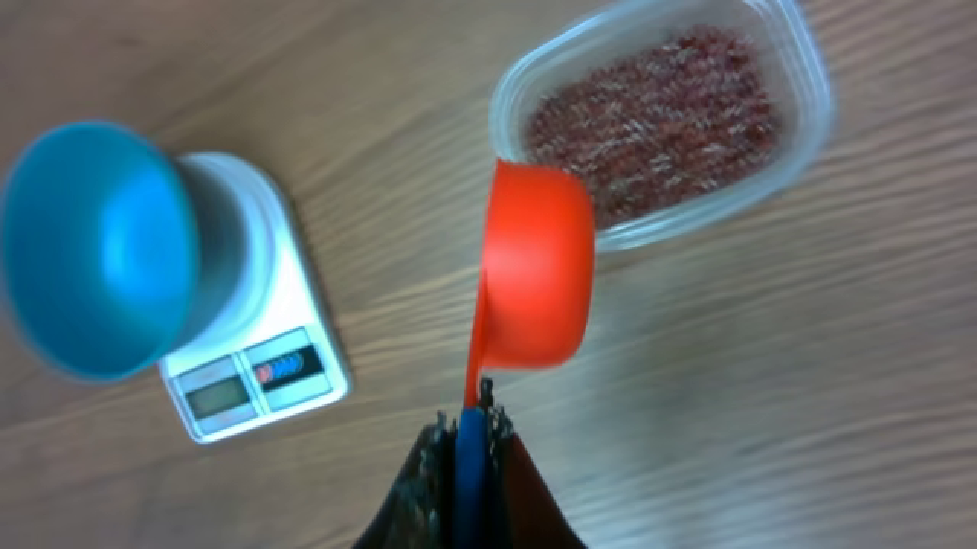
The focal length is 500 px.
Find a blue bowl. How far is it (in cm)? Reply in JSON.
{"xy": [99, 237], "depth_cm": 38.1}
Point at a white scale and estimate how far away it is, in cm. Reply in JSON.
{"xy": [255, 371], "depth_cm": 38.8}
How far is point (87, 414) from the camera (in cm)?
46.6
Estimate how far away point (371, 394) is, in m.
0.383
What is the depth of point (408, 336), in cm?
37.3
